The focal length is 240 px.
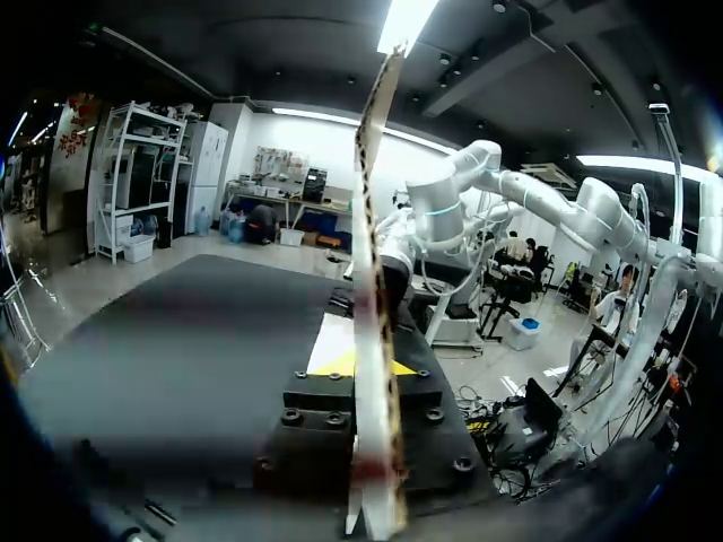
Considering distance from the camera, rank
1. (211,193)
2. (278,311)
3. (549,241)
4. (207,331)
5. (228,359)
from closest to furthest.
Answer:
(228,359) → (207,331) → (278,311) → (211,193) → (549,241)

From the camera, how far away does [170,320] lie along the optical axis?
32.2cm

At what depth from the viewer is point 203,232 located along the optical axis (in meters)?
3.315

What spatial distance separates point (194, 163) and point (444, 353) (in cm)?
422.8

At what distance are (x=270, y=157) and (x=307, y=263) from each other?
274.7 cm

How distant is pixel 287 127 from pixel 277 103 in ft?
2.108

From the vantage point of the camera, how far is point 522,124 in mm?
3178

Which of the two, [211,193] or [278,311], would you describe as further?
[211,193]

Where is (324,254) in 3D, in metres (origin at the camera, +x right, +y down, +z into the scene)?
(-0.637, -0.167, 3.906)

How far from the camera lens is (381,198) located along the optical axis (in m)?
4.762

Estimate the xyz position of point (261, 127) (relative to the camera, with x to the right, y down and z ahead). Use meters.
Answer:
(-2.194, -2.969, 4.189)

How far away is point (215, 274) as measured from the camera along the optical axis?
55.4 centimetres

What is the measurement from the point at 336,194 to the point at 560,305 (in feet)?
19.651

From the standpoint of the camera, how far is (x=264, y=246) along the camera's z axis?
11.640 ft

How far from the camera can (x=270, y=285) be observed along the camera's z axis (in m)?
0.587

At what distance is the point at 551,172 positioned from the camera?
130.09 inches

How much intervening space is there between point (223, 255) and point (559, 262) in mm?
7692

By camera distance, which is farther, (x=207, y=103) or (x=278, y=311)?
(x=207, y=103)

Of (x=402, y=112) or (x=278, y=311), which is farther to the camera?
(x=402, y=112)

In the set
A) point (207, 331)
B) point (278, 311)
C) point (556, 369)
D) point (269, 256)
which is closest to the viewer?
point (207, 331)

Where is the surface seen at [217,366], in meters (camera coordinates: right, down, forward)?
(-0.211, 0.147, 0.276)

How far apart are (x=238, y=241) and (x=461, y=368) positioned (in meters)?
3.458

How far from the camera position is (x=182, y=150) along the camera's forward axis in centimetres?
265.0
